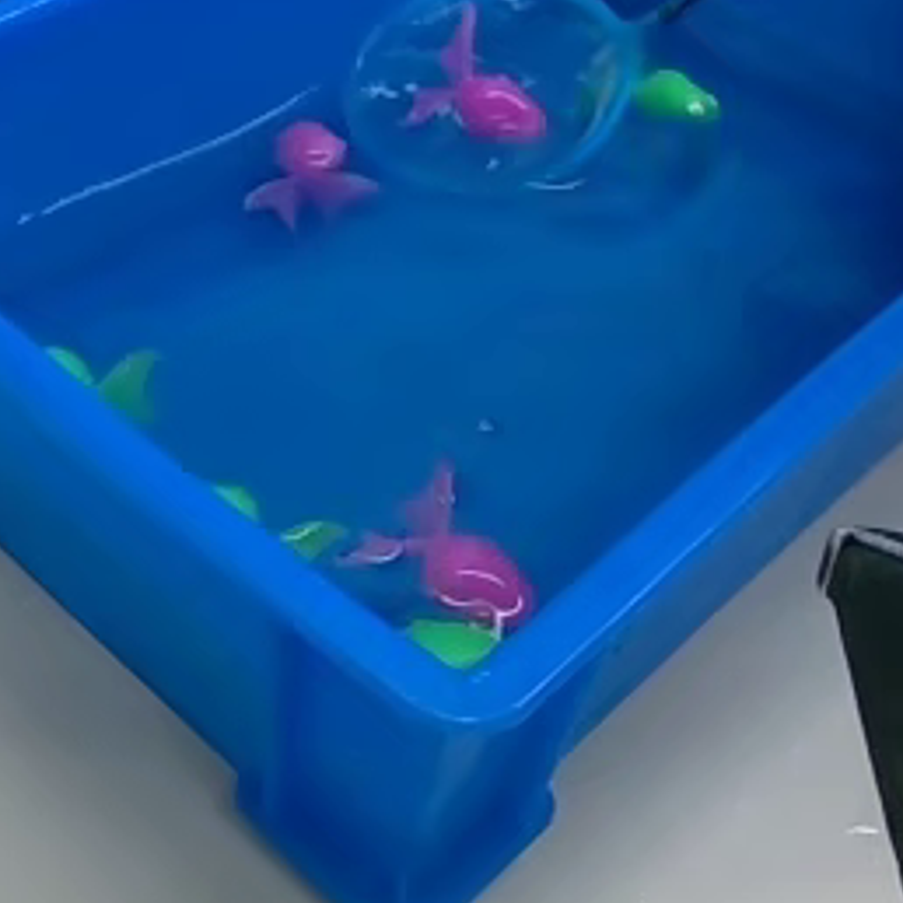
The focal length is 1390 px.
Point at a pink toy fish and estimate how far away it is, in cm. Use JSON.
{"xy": [491, 106], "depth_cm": 37.0}
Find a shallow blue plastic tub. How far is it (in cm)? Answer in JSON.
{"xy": [110, 47], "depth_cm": 30.5}
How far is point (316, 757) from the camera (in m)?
0.232
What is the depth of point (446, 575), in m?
0.288
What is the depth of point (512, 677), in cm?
19.7
